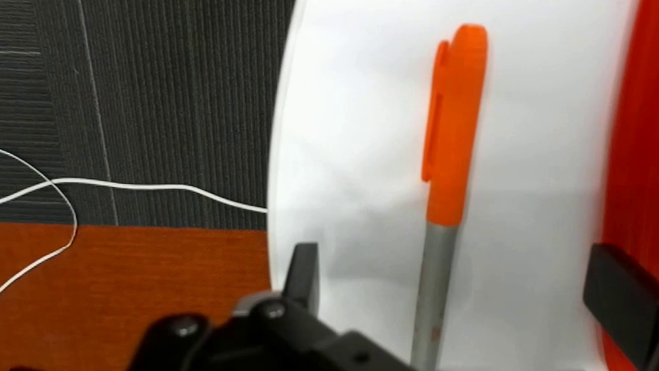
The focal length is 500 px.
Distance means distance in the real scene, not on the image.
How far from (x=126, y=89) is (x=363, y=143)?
841 mm

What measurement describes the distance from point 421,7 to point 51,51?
3.029 ft

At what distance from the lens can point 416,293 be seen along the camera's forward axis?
0.646ft

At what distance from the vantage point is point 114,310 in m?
1.110

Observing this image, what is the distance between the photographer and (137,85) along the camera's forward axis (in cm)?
91.0

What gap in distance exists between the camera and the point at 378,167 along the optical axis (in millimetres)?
179

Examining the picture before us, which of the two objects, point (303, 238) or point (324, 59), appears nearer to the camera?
point (324, 59)

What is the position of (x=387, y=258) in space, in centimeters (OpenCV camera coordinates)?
(2.3, 2.8, 19.2)

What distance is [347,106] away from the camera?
17.3 centimetres

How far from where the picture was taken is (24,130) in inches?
37.96

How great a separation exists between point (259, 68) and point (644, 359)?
81.6cm

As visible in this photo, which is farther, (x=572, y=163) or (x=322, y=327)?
(x=572, y=163)

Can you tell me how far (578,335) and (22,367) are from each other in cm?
133.5

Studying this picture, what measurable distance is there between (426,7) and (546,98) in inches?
2.00

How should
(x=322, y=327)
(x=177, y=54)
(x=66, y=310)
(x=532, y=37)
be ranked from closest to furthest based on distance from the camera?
(x=322, y=327), (x=532, y=37), (x=177, y=54), (x=66, y=310)

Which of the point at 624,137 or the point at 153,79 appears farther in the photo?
the point at 153,79

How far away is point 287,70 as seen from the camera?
6.73 inches

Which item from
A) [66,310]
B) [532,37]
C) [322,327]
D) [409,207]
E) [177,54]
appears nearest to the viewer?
[322,327]

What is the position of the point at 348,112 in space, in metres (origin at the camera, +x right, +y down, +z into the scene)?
(0.007, -0.025, 0.173)

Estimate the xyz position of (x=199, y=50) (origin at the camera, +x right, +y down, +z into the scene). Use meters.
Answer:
(-0.222, -0.230, 0.876)

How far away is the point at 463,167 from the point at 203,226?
0.892 metres

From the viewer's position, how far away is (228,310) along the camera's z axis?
42.57 inches

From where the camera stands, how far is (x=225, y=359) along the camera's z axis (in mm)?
110
